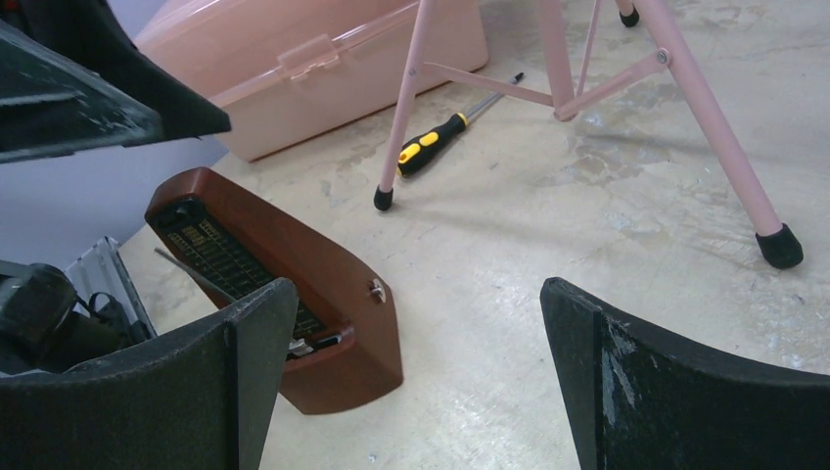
The horizontal offset in the image from the tool tip to the tripod leg at (779, 244) is 224 mm right.
The forward distance from the fingertips along the gripper's axis to the tripod leg at (779, 244) is 81 mm.
Relative to the jaws, the side-to-side position of the metronome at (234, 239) is 106 mm left.
To line the gripper up with the pink tripod music stand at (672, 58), it needs to move 147 mm right.
The metronome lies at roughly 241 mm from the camera.
